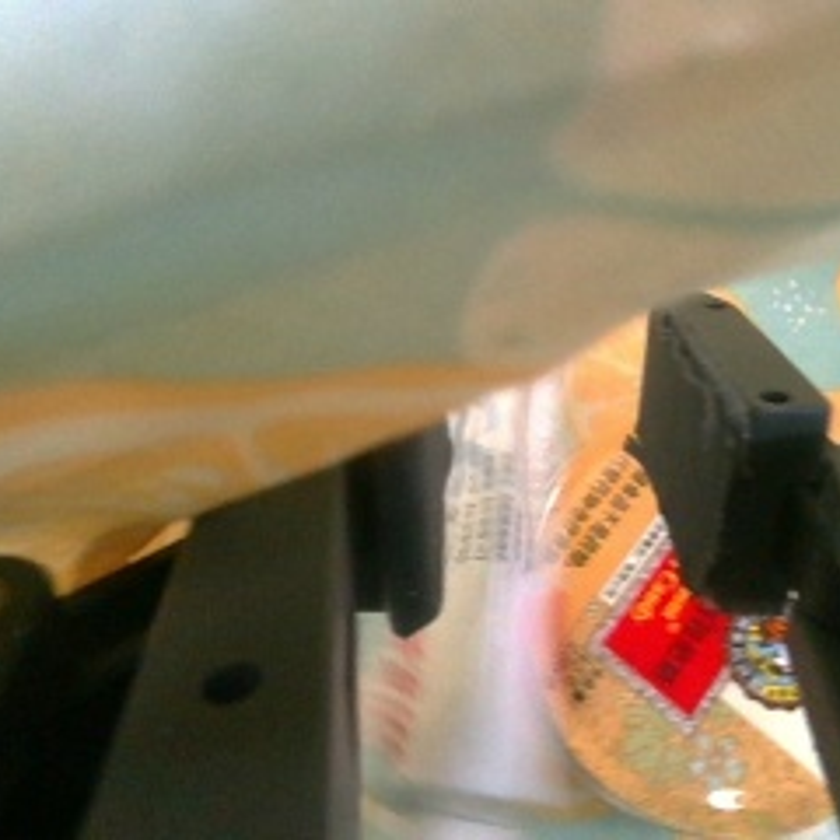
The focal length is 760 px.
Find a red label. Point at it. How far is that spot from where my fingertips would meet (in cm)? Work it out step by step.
Where the fingertips would meet: at (526, 387), depth ≈ 10.8 cm
Red label: at (666, 638), depth ≈ 12.2 cm
Ahead = object depth - fingertip depth = 12.2 - 10.8 = 1.4 cm
Right of the fingertips ≈ 2.3 cm
Down from the fingertips ≈ 4.0 cm
Total distance = √(ahead² + right² + down²) = √(1.4² + 2.3² + 4.0²) = 4.8 cm
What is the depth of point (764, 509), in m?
0.083
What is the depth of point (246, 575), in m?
0.065
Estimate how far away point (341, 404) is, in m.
0.072
